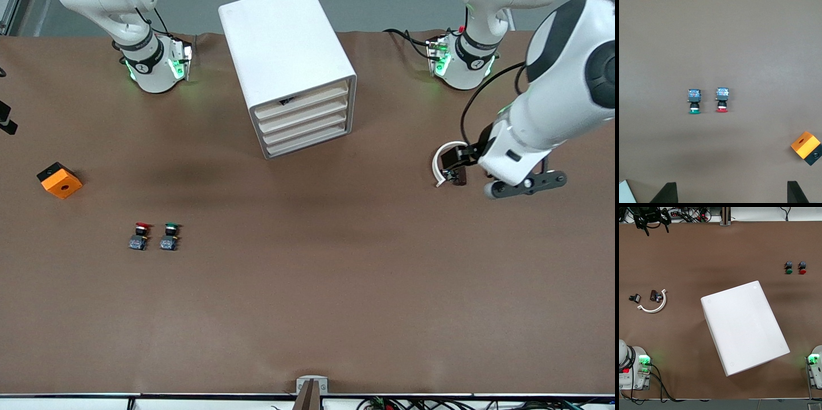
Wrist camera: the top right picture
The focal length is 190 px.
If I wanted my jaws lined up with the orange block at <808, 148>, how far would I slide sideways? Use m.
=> right 0.205m
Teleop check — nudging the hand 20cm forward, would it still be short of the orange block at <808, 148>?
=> yes
